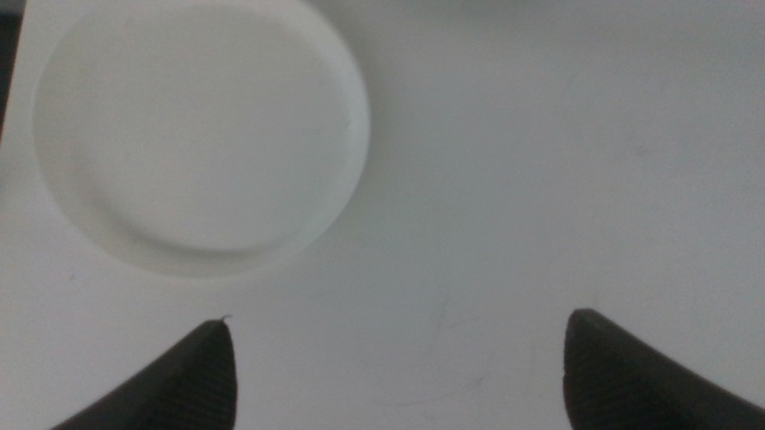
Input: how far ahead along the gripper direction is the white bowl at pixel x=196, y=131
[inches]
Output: 8.6 inches
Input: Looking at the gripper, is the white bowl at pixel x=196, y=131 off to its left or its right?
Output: left
